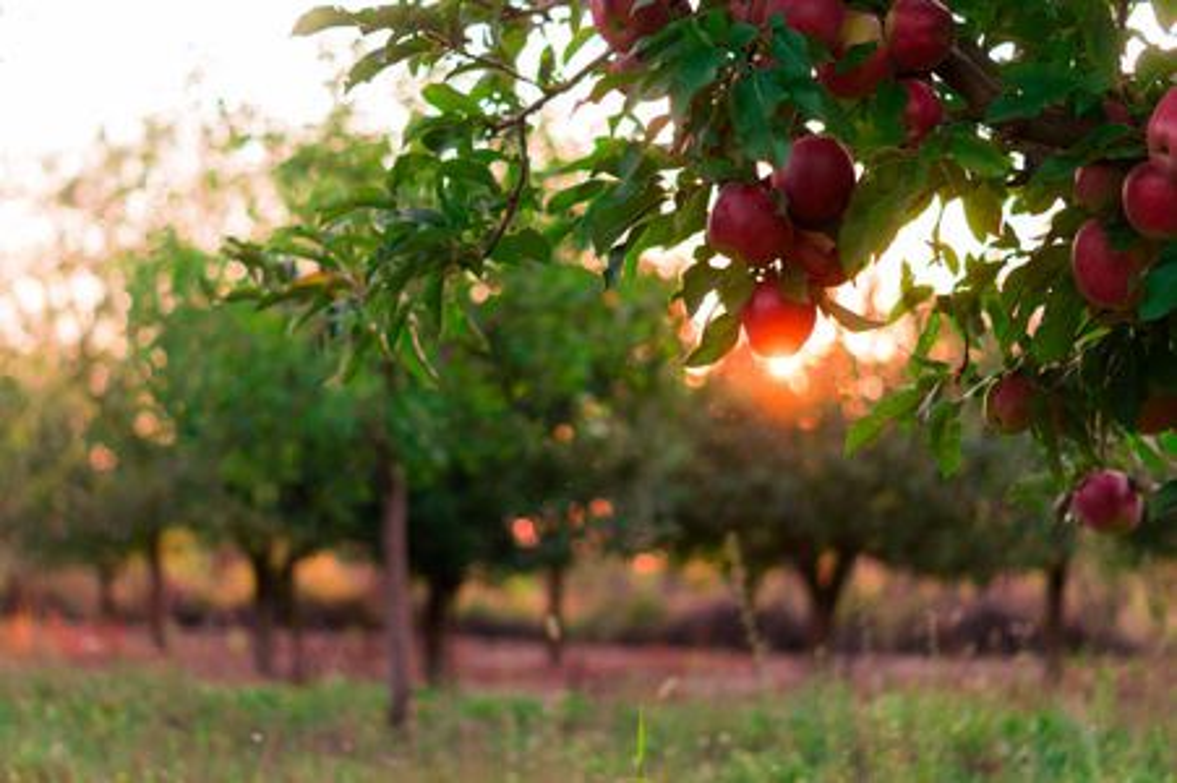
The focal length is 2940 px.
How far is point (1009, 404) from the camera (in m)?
2.980
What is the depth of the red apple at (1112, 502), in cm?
323.0
